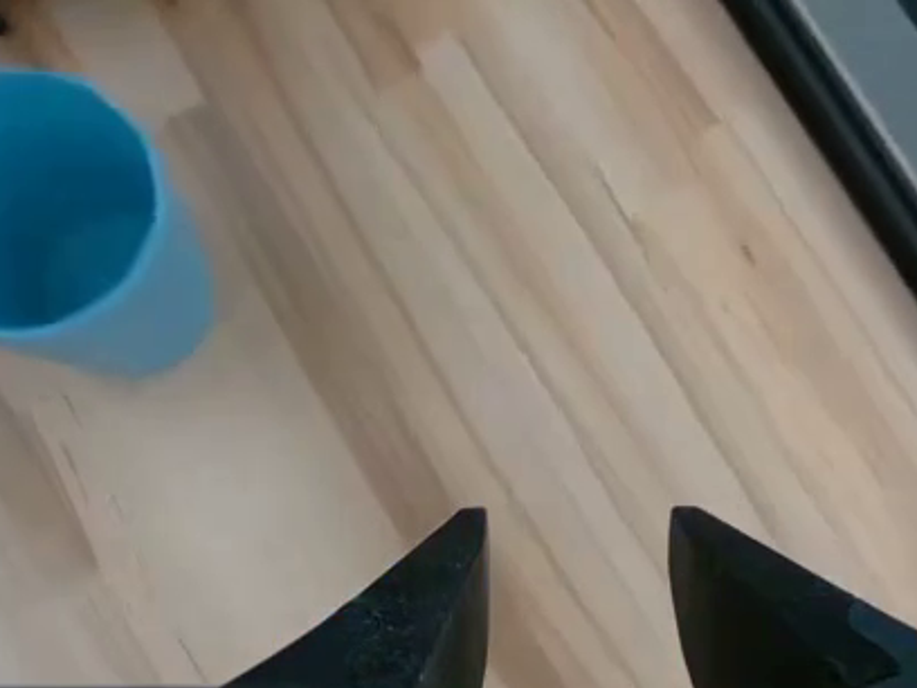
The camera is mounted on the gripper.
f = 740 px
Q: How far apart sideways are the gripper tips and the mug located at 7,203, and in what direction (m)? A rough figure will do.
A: left: 0.20 metres
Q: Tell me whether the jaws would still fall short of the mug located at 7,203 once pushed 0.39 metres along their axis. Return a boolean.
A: false
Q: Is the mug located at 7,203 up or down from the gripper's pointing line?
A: up
